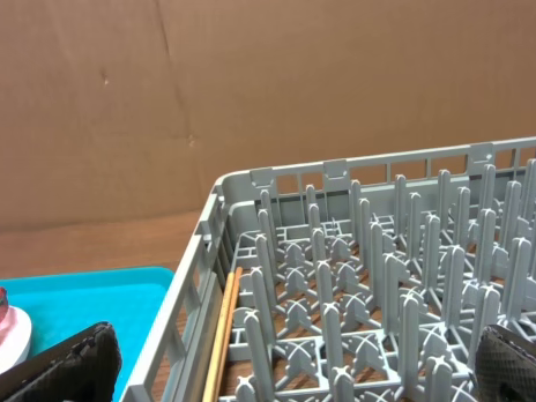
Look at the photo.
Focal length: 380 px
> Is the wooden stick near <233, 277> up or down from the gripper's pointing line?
down
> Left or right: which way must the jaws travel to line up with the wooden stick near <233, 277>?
left
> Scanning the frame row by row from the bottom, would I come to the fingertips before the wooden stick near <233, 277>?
yes
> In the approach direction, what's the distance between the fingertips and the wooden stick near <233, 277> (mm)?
262
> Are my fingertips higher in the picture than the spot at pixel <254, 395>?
yes
